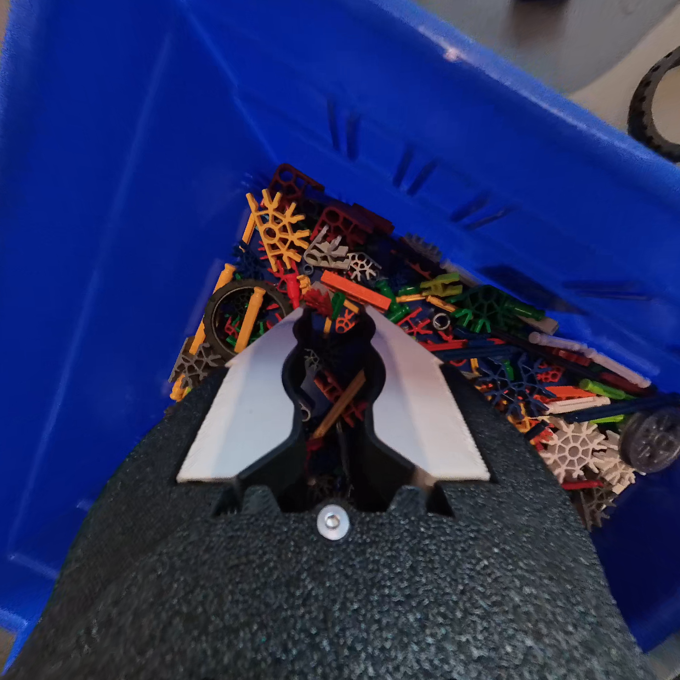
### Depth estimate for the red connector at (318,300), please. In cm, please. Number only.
14.6

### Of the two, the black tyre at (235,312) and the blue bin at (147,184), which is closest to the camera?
blue bin

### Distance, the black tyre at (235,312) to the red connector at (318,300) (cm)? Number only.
4.7

